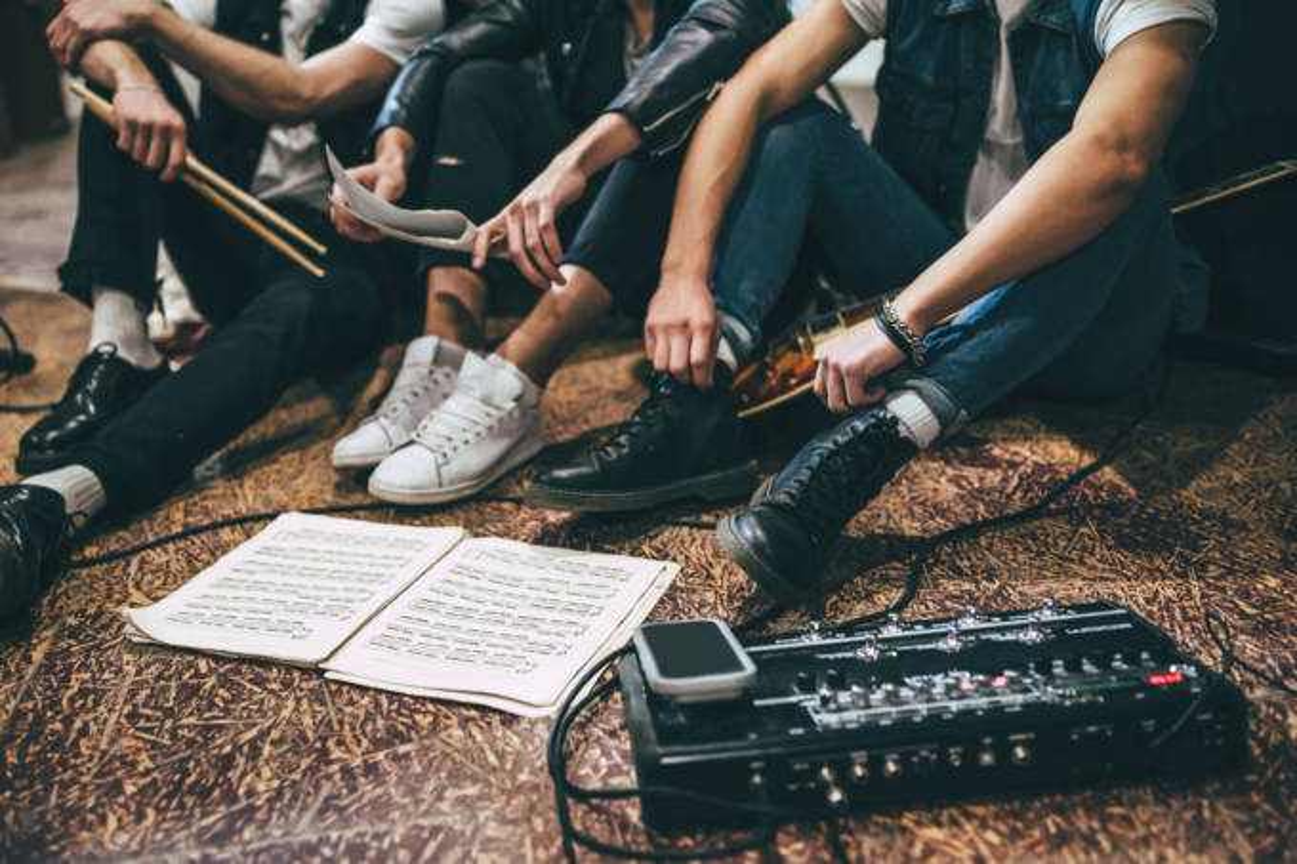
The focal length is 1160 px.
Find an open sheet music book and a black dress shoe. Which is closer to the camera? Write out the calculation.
Open sheet music book: at (411, 609), depth ≈ 112.4 cm
Black dress shoe: at (658, 454), depth ≈ 125.1 cm
Comparison: 112.4 < 125.1
Closer to the camera: open sheet music book
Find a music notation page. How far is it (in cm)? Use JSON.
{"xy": [502, 622], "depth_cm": 109.7}
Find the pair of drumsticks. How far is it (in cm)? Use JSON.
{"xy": [227, 197], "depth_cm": 154.0}
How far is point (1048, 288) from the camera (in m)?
1.160
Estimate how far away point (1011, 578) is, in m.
1.164
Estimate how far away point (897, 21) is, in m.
1.351
